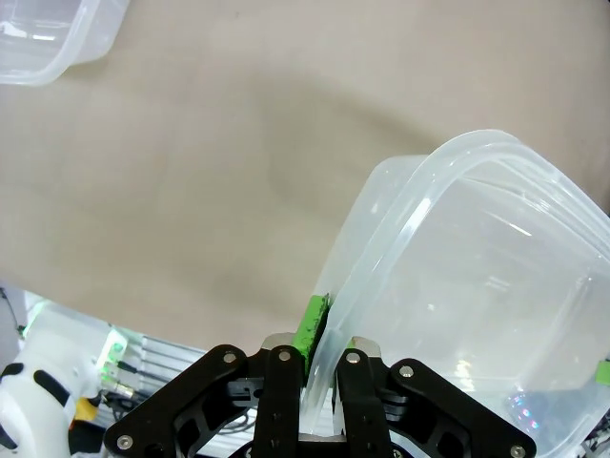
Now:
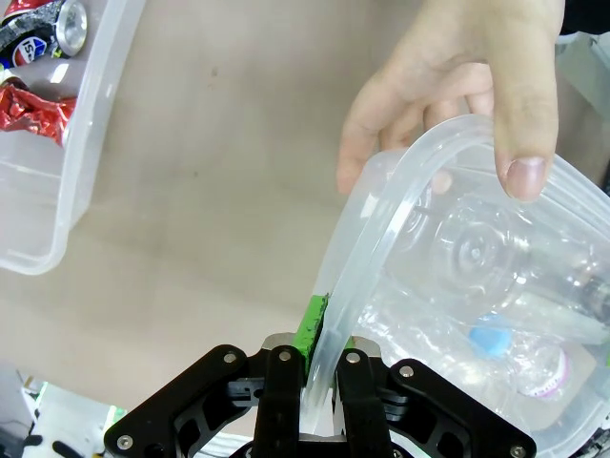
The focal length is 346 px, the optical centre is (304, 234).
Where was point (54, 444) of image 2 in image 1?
[37, 373]
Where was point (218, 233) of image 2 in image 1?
[255, 79]
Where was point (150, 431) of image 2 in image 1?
on the gripper
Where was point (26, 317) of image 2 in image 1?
[17, 204]
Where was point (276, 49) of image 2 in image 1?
out of view
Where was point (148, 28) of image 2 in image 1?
out of view
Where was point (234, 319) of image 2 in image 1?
[265, 190]
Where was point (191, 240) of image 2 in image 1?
[222, 88]
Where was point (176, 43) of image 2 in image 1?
out of view
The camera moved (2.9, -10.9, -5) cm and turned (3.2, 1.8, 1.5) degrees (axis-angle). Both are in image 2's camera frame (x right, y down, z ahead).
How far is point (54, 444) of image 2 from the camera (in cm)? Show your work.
Match in image 1: (37, 373)
Lens distortion: too large to triangulate
Estimated depth ≈ 34.7 cm
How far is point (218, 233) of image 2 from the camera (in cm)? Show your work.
Match in image 1: (255, 79)
Lens distortion: too large to triangulate
Estimated depth ≈ 31.7 cm
